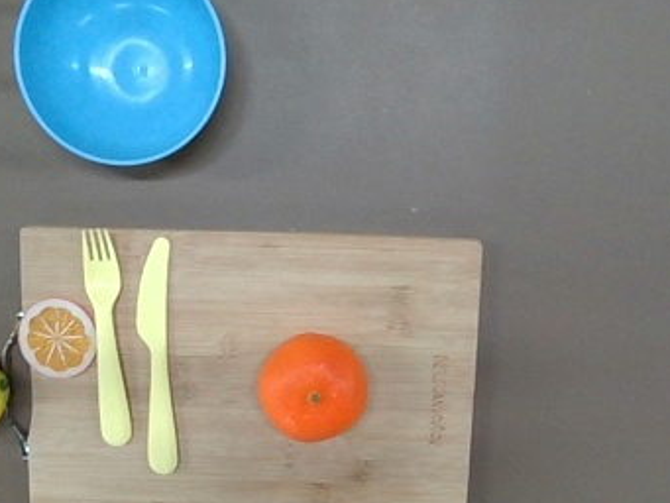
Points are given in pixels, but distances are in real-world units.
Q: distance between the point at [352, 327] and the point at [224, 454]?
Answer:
13.5 centimeters
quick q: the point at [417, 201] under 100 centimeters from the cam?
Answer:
Yes
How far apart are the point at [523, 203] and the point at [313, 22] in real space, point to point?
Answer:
19.6 centimeters
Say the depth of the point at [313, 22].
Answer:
54.3 centimeters
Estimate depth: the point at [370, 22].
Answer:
54.4 centimeters
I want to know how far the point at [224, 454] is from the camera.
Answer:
55.5 centimeters
